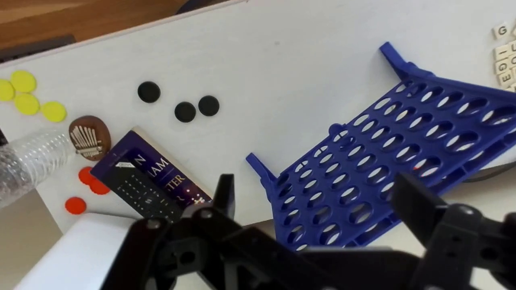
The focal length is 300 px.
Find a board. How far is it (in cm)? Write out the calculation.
Location: (387, 157)
Edge pixels: (272, 214), (467, 83)
Size in the image = sqrt((467 - 272)**2 + (214 - 83)**2) = 235 px
Actual size ~ 25.7 cm
Depth = focal length * actual size / size in the image = 300 * 25.7 / 235 = 32.8 cm
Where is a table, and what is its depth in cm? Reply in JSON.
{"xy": [281, 89], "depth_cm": 45.3}
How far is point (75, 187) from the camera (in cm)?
49.1
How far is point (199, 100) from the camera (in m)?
0.45
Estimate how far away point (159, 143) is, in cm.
47.4
